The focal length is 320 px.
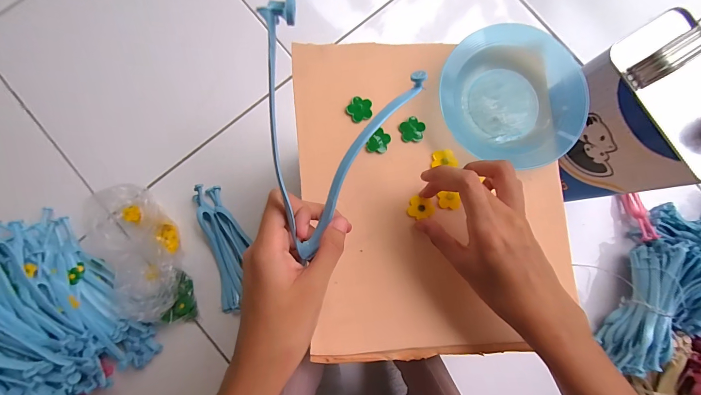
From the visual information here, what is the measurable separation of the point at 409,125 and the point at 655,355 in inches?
20.05

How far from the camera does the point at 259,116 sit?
0.562m

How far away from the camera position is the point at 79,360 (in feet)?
1.255

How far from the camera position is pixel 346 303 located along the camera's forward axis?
27.5cm

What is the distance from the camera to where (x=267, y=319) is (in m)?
0.187

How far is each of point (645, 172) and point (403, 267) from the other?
30.1 centimetres

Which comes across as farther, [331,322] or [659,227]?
[659,227]

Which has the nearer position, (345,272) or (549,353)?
(549,353)

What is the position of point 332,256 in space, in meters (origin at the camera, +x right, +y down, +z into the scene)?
(-0.012, 0.039, 0.205)

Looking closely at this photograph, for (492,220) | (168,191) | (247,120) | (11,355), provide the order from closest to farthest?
(492,220), (11,355), (168,191), (247,120)

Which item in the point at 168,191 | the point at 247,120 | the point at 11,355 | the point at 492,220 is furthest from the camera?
the point at 247,120

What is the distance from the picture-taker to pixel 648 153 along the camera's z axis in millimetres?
331

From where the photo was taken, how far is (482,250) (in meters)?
0.220

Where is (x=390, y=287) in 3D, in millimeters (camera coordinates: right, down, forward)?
(35, 80, 279)

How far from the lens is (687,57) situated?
0.990 feet

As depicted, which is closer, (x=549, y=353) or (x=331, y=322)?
(x=549, y=353)

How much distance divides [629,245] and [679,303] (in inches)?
4.19

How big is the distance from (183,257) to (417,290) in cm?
40.3

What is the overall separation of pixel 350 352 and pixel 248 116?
43.3 centimetres

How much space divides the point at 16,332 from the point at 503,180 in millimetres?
556

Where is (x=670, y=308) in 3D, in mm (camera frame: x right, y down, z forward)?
(459, 159, 453)

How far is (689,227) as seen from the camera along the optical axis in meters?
0.491

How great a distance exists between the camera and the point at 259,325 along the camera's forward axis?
0.617 ft
